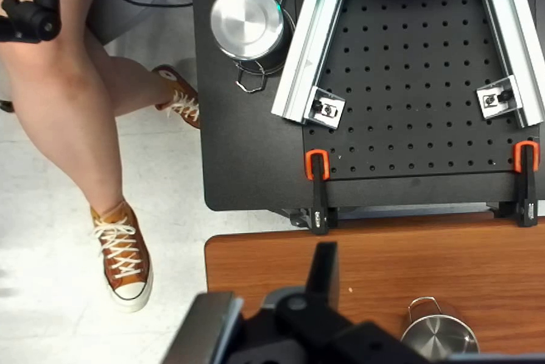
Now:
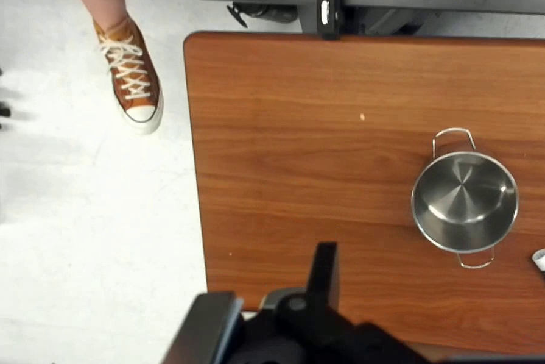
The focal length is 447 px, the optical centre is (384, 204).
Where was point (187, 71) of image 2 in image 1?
[207, 267]
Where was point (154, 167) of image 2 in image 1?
[137, 328]
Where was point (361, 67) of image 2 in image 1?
[346, 252]
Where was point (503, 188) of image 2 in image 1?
[466, 338]
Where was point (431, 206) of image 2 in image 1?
hidden
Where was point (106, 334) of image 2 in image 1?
out of view
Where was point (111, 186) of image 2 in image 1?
[91, 353]
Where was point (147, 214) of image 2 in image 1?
out of view
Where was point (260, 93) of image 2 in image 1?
[267, 279]
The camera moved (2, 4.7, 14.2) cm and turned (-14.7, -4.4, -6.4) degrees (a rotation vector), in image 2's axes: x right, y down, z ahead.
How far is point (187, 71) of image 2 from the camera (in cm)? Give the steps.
In image 1: (207, 267)
Lens distortion: small
With the camera's turn undone = (207, 267) rotated by (14.7, 4.4, 6.4) degrees = (246, 134)
Shift in y = 134 - 71 = 63 px
Pixels from centre = 134 - 204 = -70 px
Depth = (focal length * move down - pixels from centre * move ahead) / shift = (447 * 4.7 - (-70) * 14.2) / 63 = (2100.9 - (-994)) / 63 = 3094.9 / 63 = 49.1 cm
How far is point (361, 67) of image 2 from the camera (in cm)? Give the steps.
In image 1: (346, 252)
Lens distortion: small
With the camera's turn undone = (346, 252) rotated by (14.7, 4.4, 6.4) degrees = (382, 134)
Shift in y = 134 - 67 = 67 px
Pixels from centre = 134 - 204 = -70 px
Depth = (focal length * move down - pixels from centre * move ahead) / shift = (447 * 4.7 - (-70) * 14.2) / 67 = (2100.9 - (-994)) / 67 = 3094.9 / 67 = 46.2 cm
